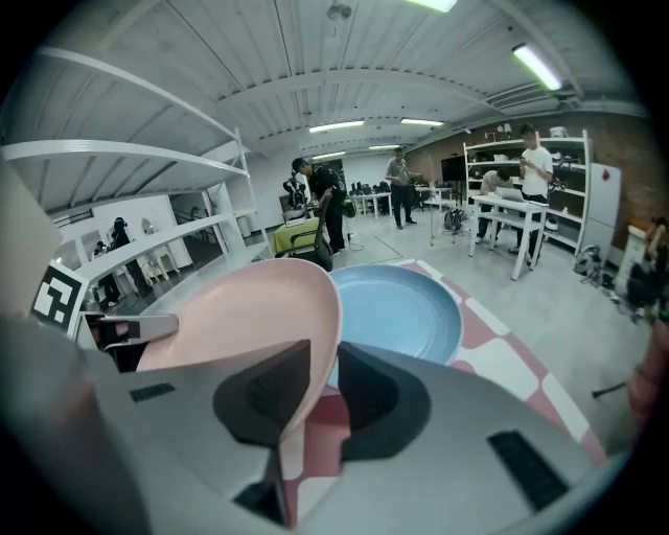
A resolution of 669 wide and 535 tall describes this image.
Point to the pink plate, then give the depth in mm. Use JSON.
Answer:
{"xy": [240, 313], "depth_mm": 175}

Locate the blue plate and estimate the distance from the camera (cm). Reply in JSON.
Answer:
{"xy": [404, 313], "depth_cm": 23.8}

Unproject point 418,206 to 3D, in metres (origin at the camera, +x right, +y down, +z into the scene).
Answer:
(3.344, -2.190, 4.975)

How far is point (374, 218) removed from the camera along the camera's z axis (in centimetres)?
454.9

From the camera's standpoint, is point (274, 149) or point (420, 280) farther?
point (274, 149)

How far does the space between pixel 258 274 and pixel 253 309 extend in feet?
0.150

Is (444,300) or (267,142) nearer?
(444,300)

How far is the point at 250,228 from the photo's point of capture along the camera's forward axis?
5152 mm

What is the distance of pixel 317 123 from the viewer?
3.089 meters

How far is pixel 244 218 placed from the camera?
195.87 inches

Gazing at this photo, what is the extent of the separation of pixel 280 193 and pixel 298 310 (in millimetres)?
5590

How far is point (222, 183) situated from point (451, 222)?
3818 mm

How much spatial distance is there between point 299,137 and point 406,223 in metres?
3.751

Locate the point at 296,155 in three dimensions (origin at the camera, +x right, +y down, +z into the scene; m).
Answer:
(-0.956, -3.704, 4.523)

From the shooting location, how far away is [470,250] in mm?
1661

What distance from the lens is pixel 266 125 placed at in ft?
8.710

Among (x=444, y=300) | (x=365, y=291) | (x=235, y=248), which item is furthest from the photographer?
(x=235, y=248)

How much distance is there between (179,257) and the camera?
2.855 metres

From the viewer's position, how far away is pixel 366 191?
4.826 meters
